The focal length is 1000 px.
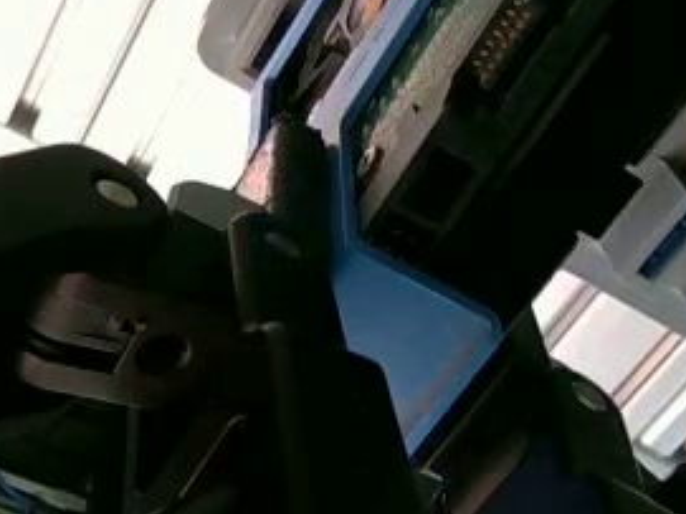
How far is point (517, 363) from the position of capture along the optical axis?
13.1 centimetres

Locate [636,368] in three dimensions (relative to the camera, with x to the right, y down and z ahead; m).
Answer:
(0.110, 0.042, 0.377)

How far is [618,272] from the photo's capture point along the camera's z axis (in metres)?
0.324

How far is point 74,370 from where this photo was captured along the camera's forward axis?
0.106 m

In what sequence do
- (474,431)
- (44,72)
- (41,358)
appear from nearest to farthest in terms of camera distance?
(41,358)
(474,431)
(44,72)

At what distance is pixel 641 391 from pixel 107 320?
0.310 m

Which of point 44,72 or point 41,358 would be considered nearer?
point 41,358

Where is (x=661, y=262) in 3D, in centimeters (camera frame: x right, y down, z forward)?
(10.0, 0.2, 31.8)

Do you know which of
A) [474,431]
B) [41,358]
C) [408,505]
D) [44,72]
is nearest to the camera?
[408,505]

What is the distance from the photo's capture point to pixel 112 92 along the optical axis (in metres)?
0.322

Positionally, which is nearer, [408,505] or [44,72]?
[408,505]

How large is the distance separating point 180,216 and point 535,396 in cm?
4.8

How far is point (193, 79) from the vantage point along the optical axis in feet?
1.051

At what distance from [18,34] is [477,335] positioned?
0.762ft

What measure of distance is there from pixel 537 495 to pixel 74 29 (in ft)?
0.814

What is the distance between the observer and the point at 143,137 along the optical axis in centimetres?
33.0

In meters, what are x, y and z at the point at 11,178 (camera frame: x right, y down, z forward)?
(-0.034, -0.008, 0.103)

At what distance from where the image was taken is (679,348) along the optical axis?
14.62 inches

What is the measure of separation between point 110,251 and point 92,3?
22.4 cm

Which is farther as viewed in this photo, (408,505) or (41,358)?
(41,358)

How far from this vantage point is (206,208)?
12.6cm

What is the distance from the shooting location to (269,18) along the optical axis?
0.290 m
